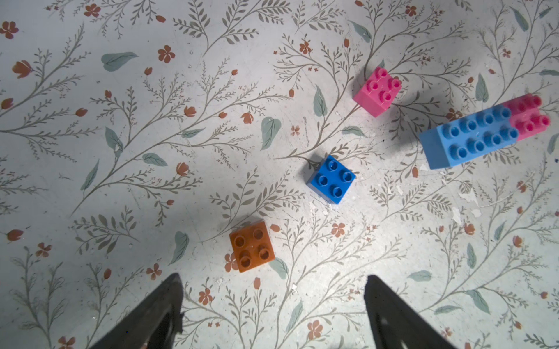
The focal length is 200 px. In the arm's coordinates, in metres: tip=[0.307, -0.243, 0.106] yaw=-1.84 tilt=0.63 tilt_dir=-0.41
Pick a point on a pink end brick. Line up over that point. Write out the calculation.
Pink end brick: at (375, 96)
Spot straight below the gripper: (271, 252)
Offset right in the picture ≈ 0.102 m
Offset up in the picture ≈ 0.136 m
Picture right, in the arm's axes = (cos(yaw), sin(yaw)) = (cos(-1.84), sin(-1.84)) = (-0.266, -0.964)
Picture up, in the arm's axes = (-sin(yaw), cos(yaw)) = (0.964, -0.266)
Move = offset right × picture right + offset up × picture up = 0.102 × (-0.266, -0.964) + 0.136 × (0.964, -0.266) = (0.104, -0.135) m
Target = tip + move = (0.307, -0.243) + (0.104, -0.135) = (0.411, -0.378) m
Distance to move = √(0.104² + (-0.135)²) = 0.170 m
Lined up to begin with (within 0.02 m)? 0.170 ≥ 0.02, so no
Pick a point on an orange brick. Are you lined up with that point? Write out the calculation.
Orange brick: at (251, 242)
Spot straight below the gripper: (271, 252)
Offset right in the picture ≈ -0.017 m
Offset up in the picture ≈ 0.008 m
Picture right, in the arm's axes = (cos(yaw), sin(yaw)) = (cos(-1.84), sin(-1.84)) = (-0.266, -0.964)
Picture up, in the arm's axes = (-sin(yaw), cos(yaw)) = (0.964, -0.266)
Move = offset right × picture right + offset up × picture up = -0.017 × (-0.266, -0.964) + 0.008 × (0.964, -0.266) = (0.012, 0.014) m
Target = tip + move = (0.307, -0.243) + (0.012, 0.014) = (0.319, -0.229) m
Distance to move = √(0.012² + 0.014²) = 0.018 m
Lined up (within 0.02 m)? 0.018 < 0.02, so yes
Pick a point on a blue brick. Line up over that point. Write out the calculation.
Blue brick: at (472, 136)
Spot straight below the gripper: (271, 252)
Offset right in the picture ≈ 0.156 m
Offset up in the picture ≈ 0.086 m
Picture right, in the arm's axes = (cos(yaw), sin(yaw)) = (cos(-1.84), sin(-1.84)) = (-0.266, -0.964)
Picture up, in the arm's axes = (-sin(yaw), cos(yaw)) = (0.964, -0.266)
Move = offset right × picture right + offset up × picture up = 0.156 × (-0.266, -0.964) + 0.086 × (0.964, -0.266) = (0.041, -0.173) m
Target = tip + move = (0.307, -0.243) + (0.041, -0.173) = (0.348, -0.416) m
Distance to move = √(0.041² + (-0.173)²) = 0.178 m
Lined up to begin with (within 0.02 m)? 0.178 ≥ 0.02, so no
